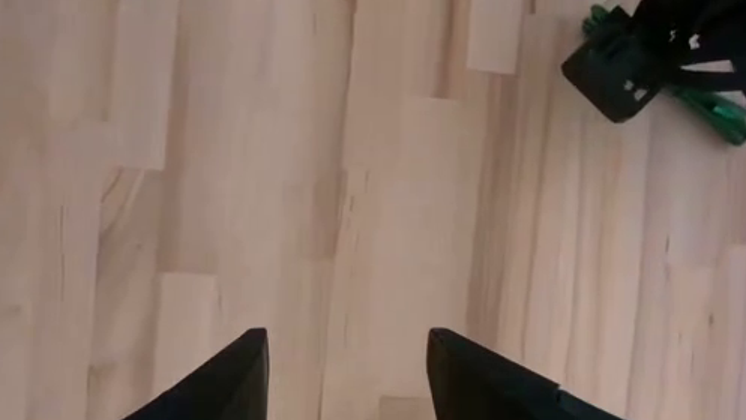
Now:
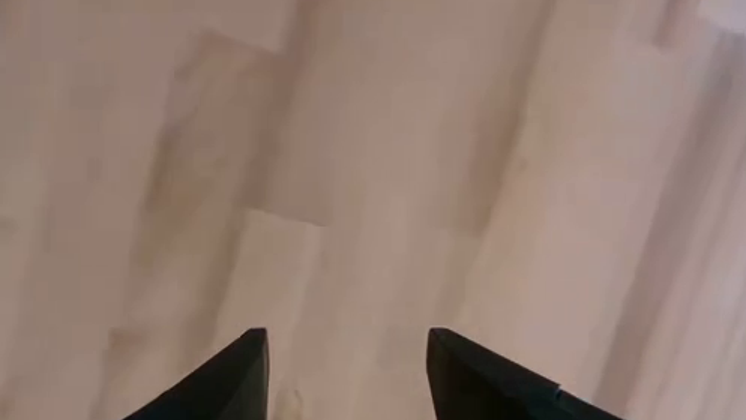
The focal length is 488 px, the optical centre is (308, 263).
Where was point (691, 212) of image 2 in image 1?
[509, 211]
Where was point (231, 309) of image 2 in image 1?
[162, 348]
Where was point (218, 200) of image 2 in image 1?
[140, 272]
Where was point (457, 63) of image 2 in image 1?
[286, 148]
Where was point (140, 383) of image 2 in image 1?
[110, 401]
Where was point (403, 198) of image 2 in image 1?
[267, 246]
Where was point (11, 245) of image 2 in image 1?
[19, 323]
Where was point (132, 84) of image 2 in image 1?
[76, 211]
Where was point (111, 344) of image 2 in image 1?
[88, 377]
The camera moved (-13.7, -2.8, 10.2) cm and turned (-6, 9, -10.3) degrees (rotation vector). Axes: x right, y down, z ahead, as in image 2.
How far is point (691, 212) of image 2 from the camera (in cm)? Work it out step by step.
Match in image 1: (509, 211)
Lens distortion: small
Corrected for the turn = (509, 211) rotated by (6, -9, 10.3) degrees = (437, 192)
Shift in x = 437 − 691 = -254 px
Pixels from centre = 437 − 308 = 129 px
Depth = (focal length × move right − pixels from centre × move ahead) / shift = (488 × (-13.7) − 129 × 10.2) / (-254) = (-6685.6 − 1315.8) / (-254) = -8001.4 / (-254) = 31.5 cm
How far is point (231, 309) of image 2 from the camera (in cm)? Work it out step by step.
Match in image 1: (162, 348)
Lens distortion: small
Corrected for the turn = (162, 348) rotated by (6, -9, 10.3) degrees = (67, 264)
Shift in x = 67 − 231 = -164 px
Pixels from centre = 67 − 308 = -241 px
Depth = (focal length × move right − pixels from centre × move ahead) / shift = (488 × (-13.7) − (-241) × 10.2) / (-164) = (-6685.6 − (-2458.2)) / (-164) = -4227.4 / (-164) = 25.8 cm
